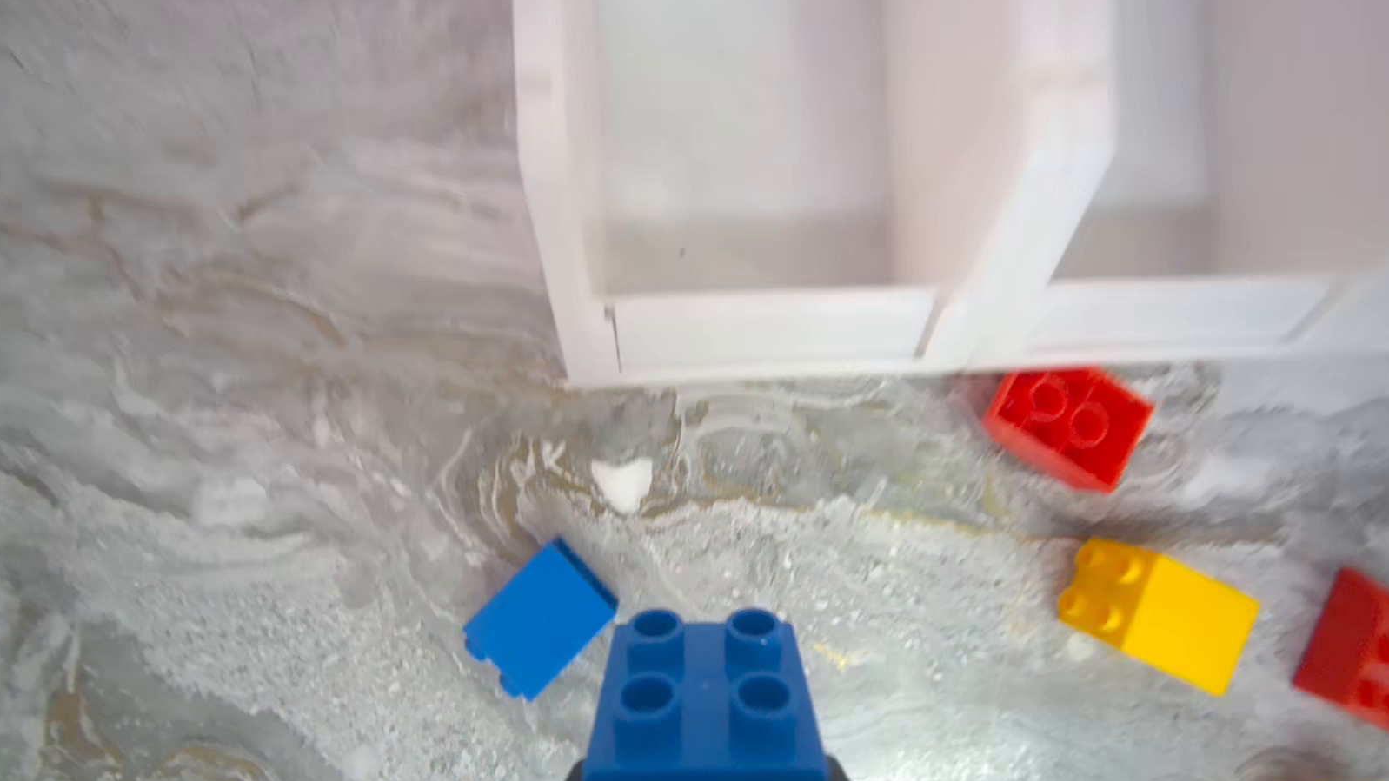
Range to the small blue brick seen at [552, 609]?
~18.8 cm
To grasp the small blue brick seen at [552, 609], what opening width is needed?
~4.1 cm
